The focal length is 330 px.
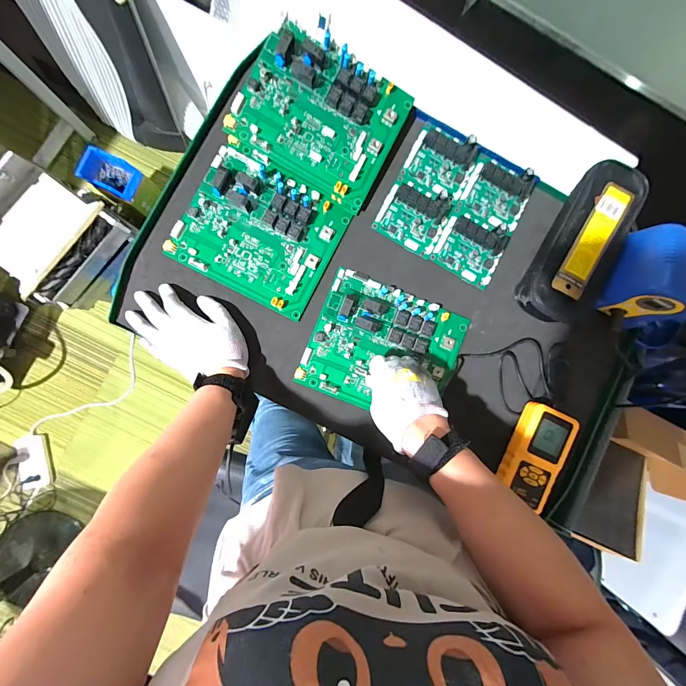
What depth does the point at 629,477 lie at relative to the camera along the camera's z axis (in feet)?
2.60

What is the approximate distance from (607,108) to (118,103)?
138.5cm

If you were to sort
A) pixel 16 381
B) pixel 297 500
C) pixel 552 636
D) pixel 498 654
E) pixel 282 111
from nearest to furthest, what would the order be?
1. pixel 498 654
2. pixel 552 636
3. pixel 297 500
4. pixel 282 111
5. pixel 16 381

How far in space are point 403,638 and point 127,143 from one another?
162.5 centimetres

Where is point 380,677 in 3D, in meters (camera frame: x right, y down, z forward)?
(0.018, 0.161, 0.157)

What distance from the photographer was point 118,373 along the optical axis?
1.23 meters

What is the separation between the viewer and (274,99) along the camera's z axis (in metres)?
0.42

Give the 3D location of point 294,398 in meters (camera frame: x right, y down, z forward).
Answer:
(-0.067, 0.077, 0.448)

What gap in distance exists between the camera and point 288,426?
65.1cm

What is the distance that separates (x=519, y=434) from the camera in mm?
454

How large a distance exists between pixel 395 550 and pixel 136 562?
7.57 inches

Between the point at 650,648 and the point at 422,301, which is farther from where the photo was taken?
the point at 650,648

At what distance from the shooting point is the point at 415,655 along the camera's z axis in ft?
0.56

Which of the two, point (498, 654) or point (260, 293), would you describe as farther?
point (260, 293)

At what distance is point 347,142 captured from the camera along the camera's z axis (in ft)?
1.45

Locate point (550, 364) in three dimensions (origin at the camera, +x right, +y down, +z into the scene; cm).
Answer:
(30.2, 3.2, 47.5)

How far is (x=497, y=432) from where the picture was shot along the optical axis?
1.529 feet

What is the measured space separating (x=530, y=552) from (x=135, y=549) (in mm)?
319

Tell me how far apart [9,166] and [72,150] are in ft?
1.84

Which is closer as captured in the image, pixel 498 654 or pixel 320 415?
pixel 498 654

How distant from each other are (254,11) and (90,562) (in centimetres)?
112.3

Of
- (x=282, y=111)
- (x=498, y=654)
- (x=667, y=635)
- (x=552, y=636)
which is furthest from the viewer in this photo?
(x=667, y=635)

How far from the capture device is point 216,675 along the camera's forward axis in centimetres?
14.9
